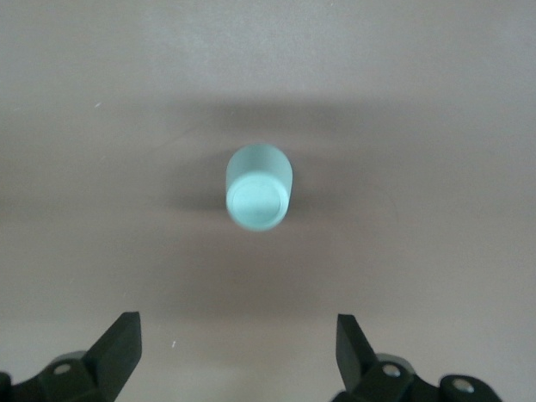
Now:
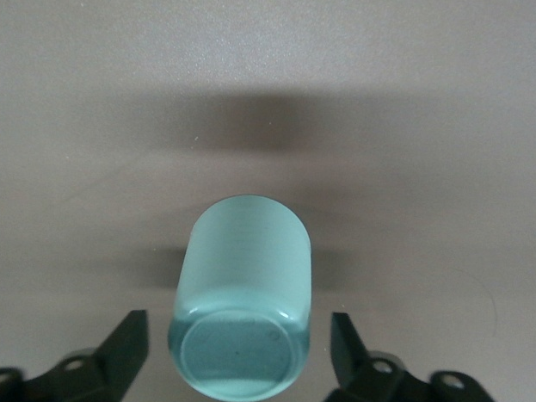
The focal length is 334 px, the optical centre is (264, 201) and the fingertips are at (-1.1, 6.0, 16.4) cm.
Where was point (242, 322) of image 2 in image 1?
[258, 187]
